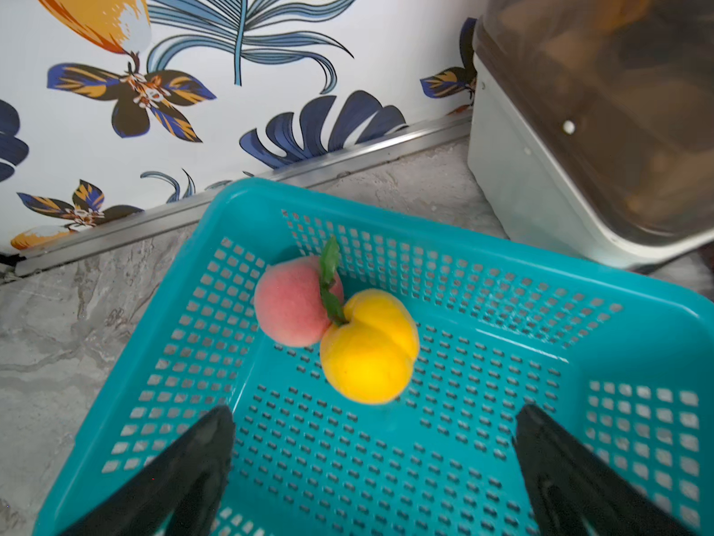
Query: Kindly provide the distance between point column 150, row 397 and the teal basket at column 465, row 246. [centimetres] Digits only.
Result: 25
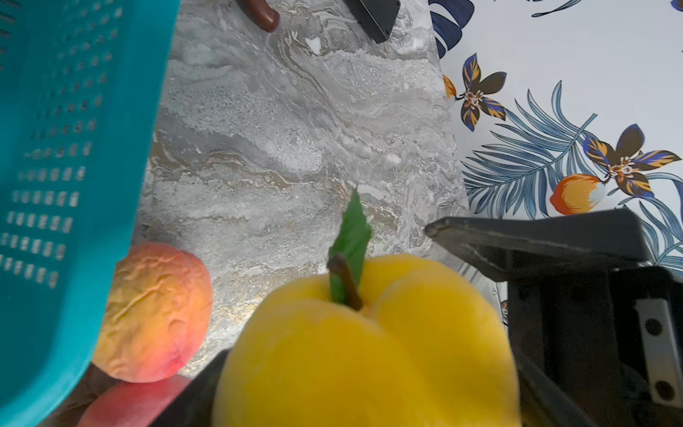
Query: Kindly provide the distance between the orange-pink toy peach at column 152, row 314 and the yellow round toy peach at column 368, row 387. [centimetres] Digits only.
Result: 16
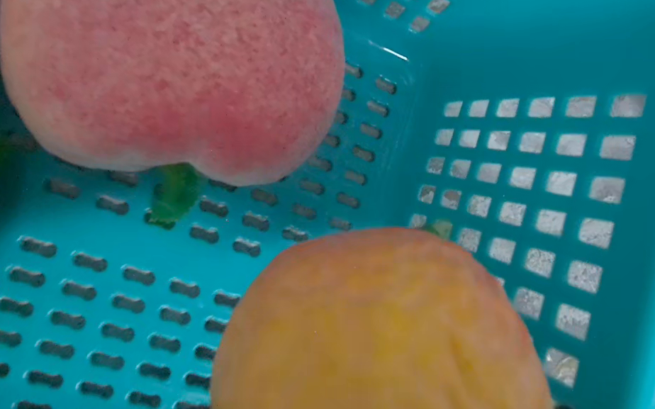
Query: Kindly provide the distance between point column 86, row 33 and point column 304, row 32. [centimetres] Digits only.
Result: 4
